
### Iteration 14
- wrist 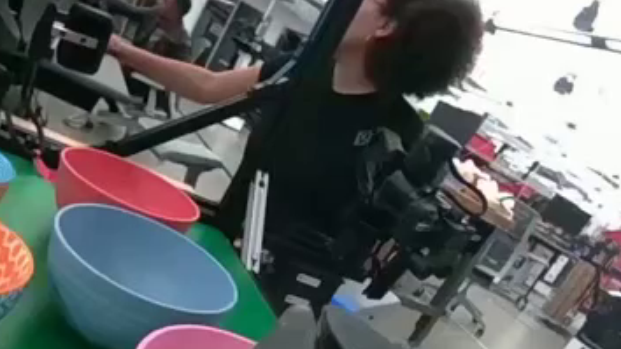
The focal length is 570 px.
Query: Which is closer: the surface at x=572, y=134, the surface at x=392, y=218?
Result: The surface at x=392, y=218.
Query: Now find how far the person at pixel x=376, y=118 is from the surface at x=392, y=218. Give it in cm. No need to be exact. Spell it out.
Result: Sixteen centimetres.
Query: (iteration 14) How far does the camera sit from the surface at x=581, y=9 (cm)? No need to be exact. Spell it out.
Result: Three hundred eighty-six centimetres.

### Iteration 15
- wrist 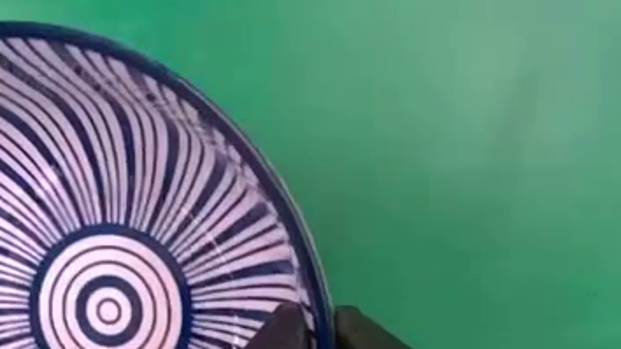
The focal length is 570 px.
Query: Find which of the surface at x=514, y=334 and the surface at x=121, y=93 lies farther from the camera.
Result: The surface at x=514, y=334.

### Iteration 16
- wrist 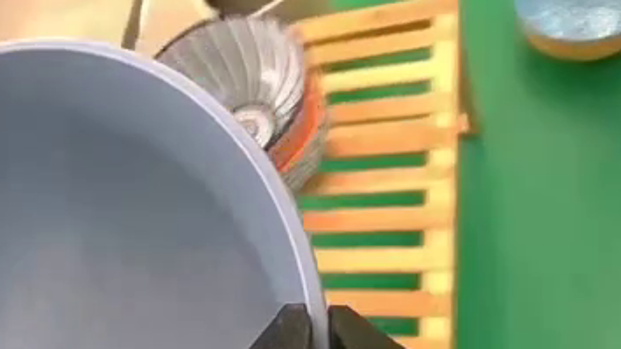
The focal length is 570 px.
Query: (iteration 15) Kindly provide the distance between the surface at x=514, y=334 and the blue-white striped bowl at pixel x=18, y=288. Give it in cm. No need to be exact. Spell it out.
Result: Twelve centimetres.
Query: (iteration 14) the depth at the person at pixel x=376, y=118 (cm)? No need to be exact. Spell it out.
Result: Ninety centimetres.

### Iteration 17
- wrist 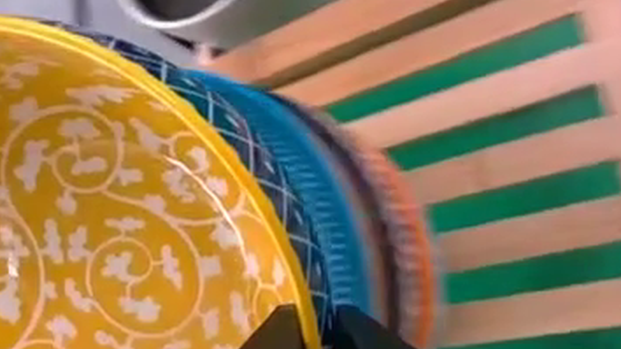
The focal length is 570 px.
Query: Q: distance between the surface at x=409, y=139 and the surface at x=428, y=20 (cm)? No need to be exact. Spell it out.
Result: Five centimetres.
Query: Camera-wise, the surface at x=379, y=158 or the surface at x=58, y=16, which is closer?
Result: The surface at x=379, y=158.
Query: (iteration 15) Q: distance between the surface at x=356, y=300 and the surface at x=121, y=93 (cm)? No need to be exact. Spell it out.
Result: Eight centimetres.
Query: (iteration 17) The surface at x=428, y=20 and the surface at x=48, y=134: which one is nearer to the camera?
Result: The surface at x=48, y=134.
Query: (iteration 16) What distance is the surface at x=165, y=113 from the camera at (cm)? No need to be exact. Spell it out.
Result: Thirteen centimetres.
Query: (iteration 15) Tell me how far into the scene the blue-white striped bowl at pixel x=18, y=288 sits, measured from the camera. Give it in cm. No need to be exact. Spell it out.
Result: Thirteen centimetres.
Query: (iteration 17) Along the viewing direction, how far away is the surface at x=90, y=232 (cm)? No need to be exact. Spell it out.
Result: Fifteen centimetres.
